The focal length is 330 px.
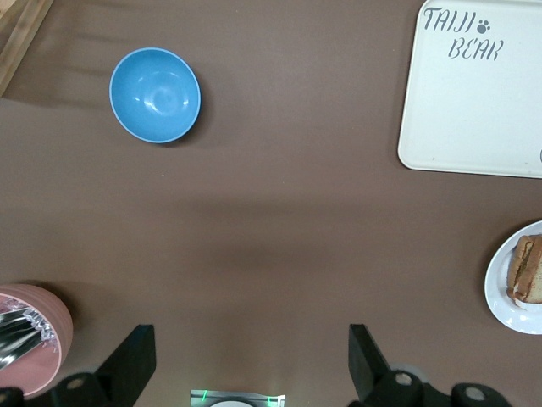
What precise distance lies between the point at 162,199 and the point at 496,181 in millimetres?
584

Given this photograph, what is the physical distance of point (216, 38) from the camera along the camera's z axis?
0.515 meters

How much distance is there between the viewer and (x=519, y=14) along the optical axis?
1.647 ft

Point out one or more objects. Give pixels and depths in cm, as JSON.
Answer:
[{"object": "pink cup", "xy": [34, 335], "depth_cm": 58.3}]

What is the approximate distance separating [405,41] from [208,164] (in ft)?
1.224

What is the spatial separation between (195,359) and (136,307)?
0.514ft

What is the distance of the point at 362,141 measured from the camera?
0.551 metres

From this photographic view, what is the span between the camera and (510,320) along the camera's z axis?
60.2cm

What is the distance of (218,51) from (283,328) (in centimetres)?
50.6

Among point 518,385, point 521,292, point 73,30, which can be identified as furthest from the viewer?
point 518,385

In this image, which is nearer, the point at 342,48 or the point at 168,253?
the point at 342,48

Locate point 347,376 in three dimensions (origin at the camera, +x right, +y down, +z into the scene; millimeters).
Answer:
(149, 340, 657)

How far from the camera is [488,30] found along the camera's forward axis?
508mm

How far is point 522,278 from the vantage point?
0.563 metres

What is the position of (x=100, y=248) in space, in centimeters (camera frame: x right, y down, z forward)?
(-31.7, 7.5, 59.7)

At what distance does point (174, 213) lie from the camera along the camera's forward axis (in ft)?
1.907

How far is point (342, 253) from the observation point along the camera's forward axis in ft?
1.959

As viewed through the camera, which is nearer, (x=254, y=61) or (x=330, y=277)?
(x=254, y=61)
